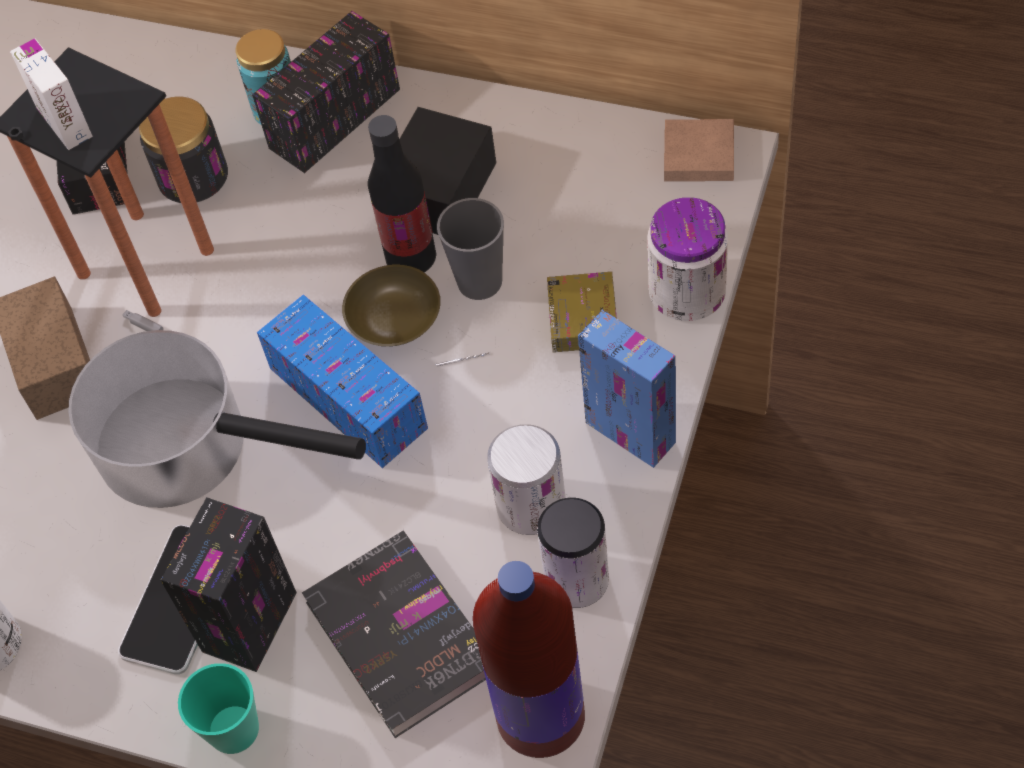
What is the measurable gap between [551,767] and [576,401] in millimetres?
416

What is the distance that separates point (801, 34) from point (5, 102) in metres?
1.451

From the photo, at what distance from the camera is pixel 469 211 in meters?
1.934

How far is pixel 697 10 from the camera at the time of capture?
195.7 centimetres

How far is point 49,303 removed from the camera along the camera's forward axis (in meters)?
1.946

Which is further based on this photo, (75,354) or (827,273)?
(827,273)

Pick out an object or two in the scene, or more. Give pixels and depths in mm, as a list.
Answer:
- box (230, 584): 1626 mm
- book (398, 633): 1739 mm

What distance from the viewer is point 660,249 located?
6.070 ft

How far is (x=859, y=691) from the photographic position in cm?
239.2

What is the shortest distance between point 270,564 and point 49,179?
68.7 cm

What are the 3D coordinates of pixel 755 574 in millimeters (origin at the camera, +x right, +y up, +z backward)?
(352, -275, -2499)

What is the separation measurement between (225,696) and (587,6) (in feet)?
2.897

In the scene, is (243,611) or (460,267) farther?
(460,267)

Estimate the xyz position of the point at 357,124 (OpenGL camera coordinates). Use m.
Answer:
(-0.190, 0.319, -2.129)

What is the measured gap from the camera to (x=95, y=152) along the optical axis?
1783 mm

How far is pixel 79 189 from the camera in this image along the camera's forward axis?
2060 millimetres

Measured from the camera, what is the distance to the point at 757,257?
231.1cm

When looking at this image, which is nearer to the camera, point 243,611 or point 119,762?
point 243,611
